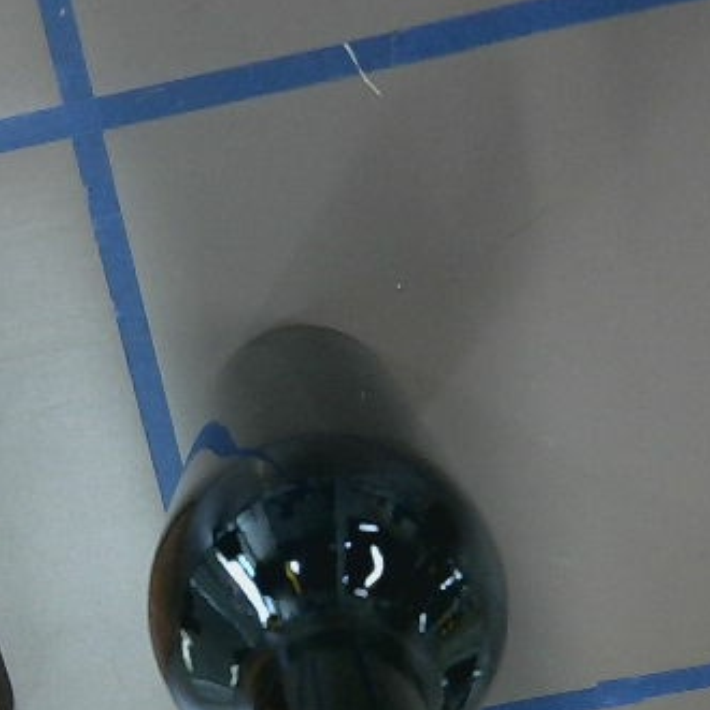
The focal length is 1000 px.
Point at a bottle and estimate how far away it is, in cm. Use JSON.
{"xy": [328, 607], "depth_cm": 17.3}
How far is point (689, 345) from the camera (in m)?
0.331
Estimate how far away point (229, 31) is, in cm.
29.9
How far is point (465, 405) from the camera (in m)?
0.337
